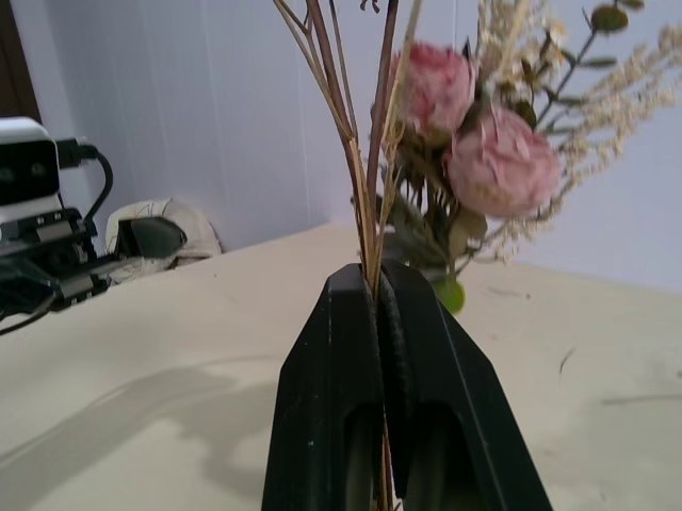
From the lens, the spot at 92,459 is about 13.3 inches away.
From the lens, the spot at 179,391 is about 16.7 inches away.
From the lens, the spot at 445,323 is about 2.7 inches away.
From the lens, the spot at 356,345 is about 2.5 inches away.
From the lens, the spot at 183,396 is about 16.4 inches away.
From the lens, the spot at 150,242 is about 10.2 inches away.
